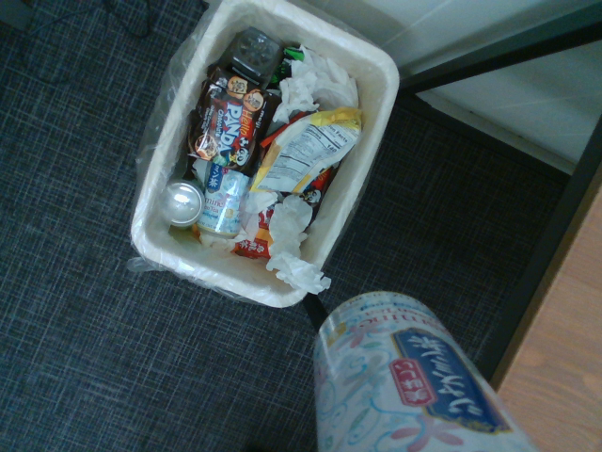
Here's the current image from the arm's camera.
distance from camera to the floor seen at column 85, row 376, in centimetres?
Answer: 101.5 centimetres
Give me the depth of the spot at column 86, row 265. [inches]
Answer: 38.7 inches
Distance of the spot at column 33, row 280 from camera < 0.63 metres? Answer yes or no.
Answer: No
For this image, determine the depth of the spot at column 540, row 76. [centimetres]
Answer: 60.1 centimetres
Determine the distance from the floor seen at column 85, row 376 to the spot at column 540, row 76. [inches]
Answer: 34.1 inches
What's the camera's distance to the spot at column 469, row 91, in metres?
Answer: 0.768 metres
